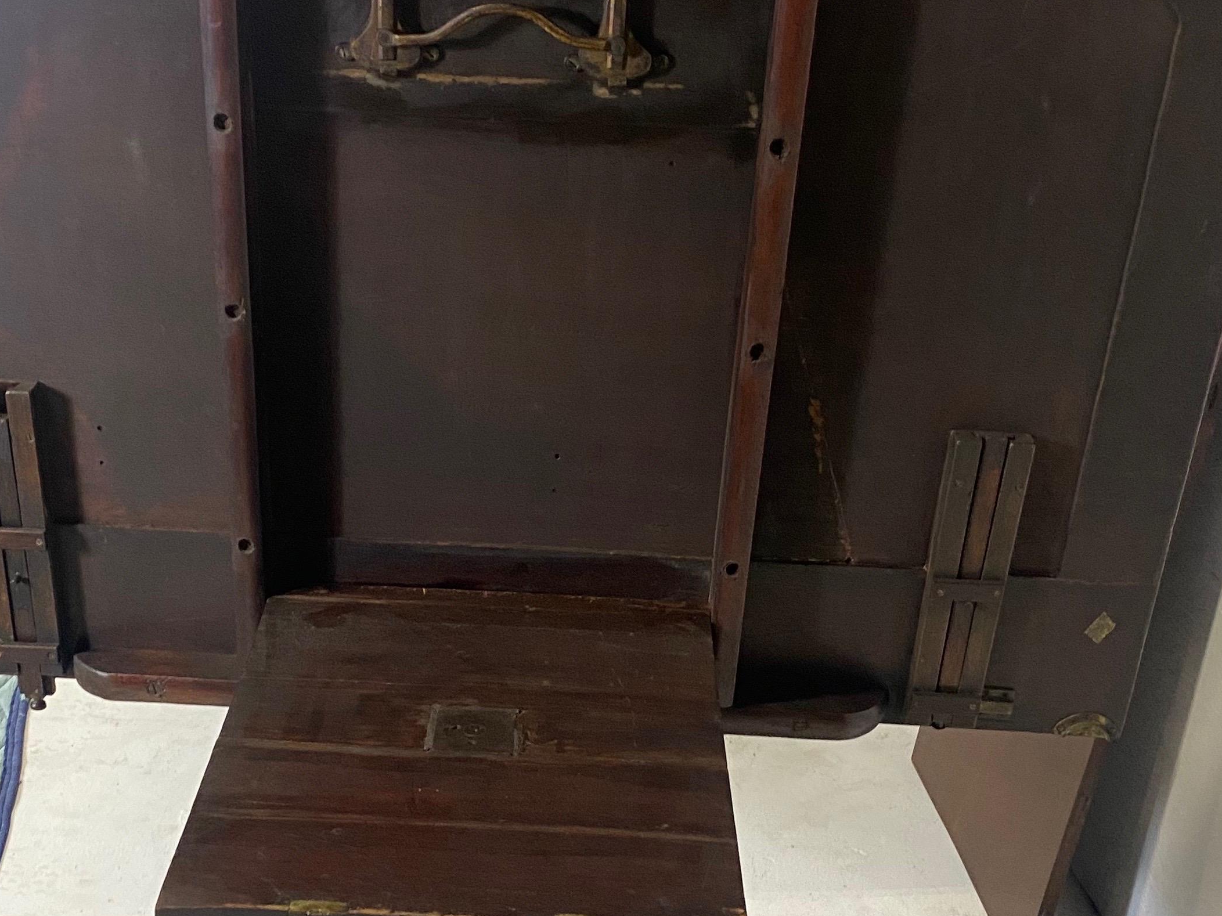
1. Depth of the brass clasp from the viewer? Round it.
Close to 1.2 meters.
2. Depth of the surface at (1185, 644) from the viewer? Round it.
Close to 1.9 meters.
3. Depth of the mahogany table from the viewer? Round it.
Close to 1.3 meters.
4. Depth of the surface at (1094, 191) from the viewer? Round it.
Close to 1.3 meters.
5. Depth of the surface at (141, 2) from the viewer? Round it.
Close to 1.2 meters.
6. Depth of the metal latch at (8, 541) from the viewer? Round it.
Close to 1.4 meters.
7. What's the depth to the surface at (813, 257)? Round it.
Around 1.3 meters.
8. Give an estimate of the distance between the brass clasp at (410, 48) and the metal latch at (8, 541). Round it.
Just about 0.4 meters.
